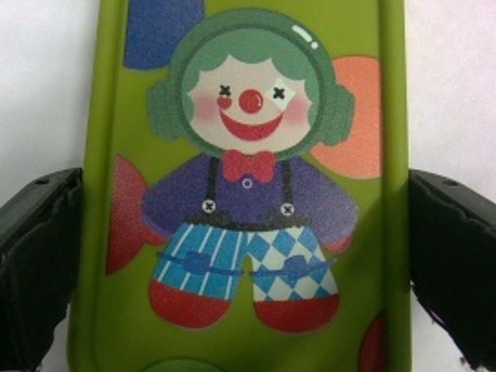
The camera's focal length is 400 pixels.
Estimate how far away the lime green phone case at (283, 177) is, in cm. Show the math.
Actual size ≈ 6.7 cm
Opposite edges: (84, 177), (405, 177)
Size in pixels = 405 − 84 = 321 px
Distance = focal length × actual size / size in pixels = 400 × 6.7 / 321 = 8.3 cm
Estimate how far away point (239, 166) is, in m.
0.084
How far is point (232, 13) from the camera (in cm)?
8.9
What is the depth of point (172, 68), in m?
0.087
